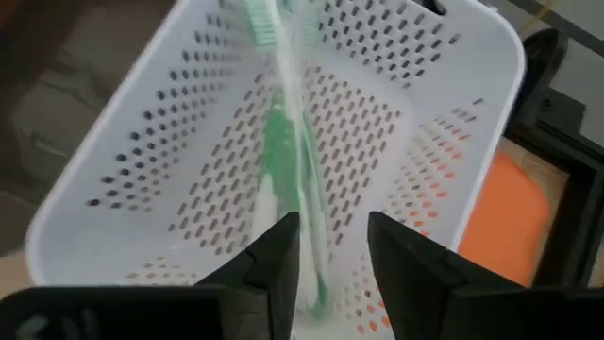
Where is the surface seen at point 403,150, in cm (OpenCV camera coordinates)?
(7.0, -1.4, 21.3)

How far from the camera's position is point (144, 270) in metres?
0.15

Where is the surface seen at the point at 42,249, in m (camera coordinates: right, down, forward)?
(-0.093, 0.028, 0.107)

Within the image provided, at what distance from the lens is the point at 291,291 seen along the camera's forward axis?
0.08m

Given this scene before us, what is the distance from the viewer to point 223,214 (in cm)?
19.7

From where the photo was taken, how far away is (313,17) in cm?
19.1

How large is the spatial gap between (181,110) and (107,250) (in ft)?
0.25

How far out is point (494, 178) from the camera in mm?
229

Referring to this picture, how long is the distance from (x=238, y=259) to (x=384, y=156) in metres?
0.17

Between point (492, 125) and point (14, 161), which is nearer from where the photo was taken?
point (492, 125)

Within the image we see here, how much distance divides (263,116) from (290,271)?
14.7cm

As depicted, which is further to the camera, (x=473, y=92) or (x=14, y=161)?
(x=14, y=161)

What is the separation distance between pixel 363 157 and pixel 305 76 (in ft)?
0.23

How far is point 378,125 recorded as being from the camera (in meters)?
0.22

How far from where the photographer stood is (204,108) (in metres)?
0.18

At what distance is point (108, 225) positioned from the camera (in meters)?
0.14

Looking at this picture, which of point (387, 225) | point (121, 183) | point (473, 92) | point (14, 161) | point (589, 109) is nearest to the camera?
point (387, 225)
